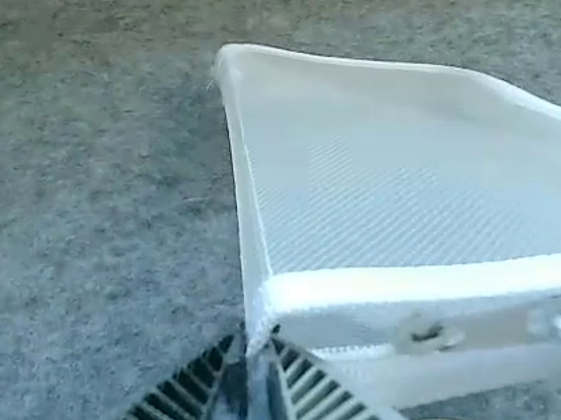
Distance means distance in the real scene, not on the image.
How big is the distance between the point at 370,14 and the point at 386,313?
0.305 metres

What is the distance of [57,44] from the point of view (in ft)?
1.235

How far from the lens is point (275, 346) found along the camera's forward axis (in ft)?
0.400

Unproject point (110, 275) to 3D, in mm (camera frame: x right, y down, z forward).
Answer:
(-69, 27, 246)

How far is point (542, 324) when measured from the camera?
12.8 centimetres

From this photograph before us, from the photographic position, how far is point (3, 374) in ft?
0.705

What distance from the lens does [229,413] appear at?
0.346 ft

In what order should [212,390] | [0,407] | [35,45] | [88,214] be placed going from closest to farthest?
[212,390] < [0,407] < [88,214] < [35,45]

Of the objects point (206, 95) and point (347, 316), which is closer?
point (347, 316)

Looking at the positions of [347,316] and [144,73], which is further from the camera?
[144,73]

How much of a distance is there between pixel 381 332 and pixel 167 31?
0.304 m

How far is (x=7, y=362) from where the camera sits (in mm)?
219

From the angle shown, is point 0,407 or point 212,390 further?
point 0,407

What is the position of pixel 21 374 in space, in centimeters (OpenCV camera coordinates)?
(-9.3, 5.9, 21.5)

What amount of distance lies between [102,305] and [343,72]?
0.174 m

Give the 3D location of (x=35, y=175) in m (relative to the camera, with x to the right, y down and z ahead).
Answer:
(-0.116, -0.016, 0.292)

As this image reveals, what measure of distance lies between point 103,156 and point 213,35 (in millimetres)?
119

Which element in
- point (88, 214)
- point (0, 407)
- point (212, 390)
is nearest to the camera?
point (212, 390)

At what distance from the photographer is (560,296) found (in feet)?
0.418

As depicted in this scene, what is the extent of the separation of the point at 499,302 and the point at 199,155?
0.649 feet

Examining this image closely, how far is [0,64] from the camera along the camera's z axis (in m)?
0.362

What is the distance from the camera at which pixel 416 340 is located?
0.127 meters

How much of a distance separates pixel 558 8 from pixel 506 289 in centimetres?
32.5
